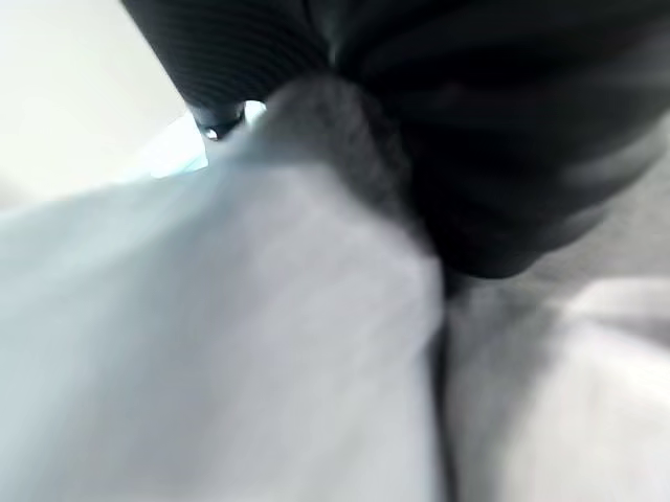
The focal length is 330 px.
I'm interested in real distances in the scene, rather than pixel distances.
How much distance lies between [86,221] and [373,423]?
92 mm

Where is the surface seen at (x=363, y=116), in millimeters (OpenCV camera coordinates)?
(4, -31, 66)

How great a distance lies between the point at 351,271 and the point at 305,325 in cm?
3.6

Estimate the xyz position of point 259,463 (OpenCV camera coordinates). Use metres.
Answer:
(-0.022, 0.051, 0.086)

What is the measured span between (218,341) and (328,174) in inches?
1.64

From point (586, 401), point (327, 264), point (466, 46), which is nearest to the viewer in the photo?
point (466, 46)

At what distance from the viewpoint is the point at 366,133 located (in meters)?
0.067

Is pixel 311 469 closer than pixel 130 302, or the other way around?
pixel 130 302

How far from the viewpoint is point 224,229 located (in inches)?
2.55

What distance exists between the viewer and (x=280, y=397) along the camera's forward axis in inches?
2.76

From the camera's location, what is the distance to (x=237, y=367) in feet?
0.213

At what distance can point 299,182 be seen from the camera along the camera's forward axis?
67 millimetres

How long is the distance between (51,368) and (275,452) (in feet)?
0.185

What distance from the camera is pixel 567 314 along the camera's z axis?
82 mm

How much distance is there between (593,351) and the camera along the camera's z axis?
8.4 cm

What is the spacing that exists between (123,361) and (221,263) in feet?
0.083

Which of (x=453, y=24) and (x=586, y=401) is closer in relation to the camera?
(x=453, y=24)

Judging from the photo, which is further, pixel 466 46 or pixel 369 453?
pixel 369 453

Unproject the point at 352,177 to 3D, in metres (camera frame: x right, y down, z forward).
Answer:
(0.002, -0.020, 0.069)

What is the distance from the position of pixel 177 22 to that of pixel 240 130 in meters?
0.022

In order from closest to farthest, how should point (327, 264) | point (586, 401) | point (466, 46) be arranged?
point (466, 46) → point (327, 264) → point (586, 401)

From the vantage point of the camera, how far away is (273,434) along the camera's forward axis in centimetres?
9.0

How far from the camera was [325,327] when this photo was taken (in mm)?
112
